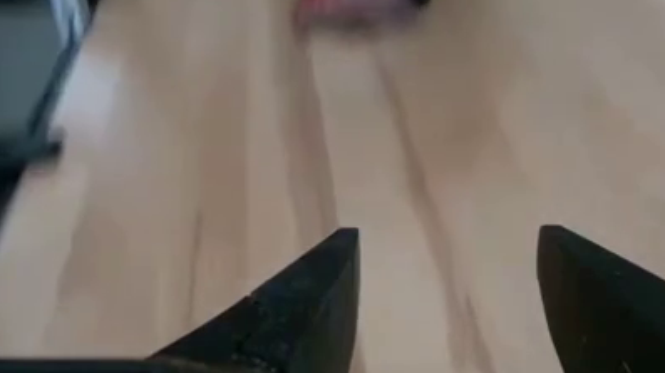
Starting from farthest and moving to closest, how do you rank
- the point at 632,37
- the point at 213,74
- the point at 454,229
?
1. the point at 213,74
2. the point at 632,37
3. the point at 454,229

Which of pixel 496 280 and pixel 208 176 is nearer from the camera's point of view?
pixel 496 280

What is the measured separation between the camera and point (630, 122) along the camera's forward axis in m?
0.266

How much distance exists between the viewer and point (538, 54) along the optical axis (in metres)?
0.321

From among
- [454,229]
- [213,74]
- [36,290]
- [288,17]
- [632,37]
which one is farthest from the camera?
[288,17]

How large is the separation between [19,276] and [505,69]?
0.934ft

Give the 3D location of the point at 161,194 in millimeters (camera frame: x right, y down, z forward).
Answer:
(-92, 4, 310)

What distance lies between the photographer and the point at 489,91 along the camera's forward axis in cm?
30.8

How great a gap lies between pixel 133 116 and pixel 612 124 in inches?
11.55

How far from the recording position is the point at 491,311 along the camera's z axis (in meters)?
0.216

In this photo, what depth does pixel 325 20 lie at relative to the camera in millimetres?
402

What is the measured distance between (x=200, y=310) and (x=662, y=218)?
0.207 m

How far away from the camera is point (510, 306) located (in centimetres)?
21.5

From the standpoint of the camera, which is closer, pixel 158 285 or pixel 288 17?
pixel 158 285

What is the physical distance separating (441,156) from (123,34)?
30.7 centimetres

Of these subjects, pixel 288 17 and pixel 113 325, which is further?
pixel 288 17

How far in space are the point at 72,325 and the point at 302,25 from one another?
25.1 centimetres

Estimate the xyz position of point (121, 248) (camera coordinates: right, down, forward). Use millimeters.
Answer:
(-104, 30, 288)

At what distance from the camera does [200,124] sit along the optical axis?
0.348 meters

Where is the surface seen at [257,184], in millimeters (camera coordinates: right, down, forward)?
(-39, -1, 297)

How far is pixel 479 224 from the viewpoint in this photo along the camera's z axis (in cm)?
24.6

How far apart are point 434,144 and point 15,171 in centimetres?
25.5

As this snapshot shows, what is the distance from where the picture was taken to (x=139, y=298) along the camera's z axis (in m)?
0.263
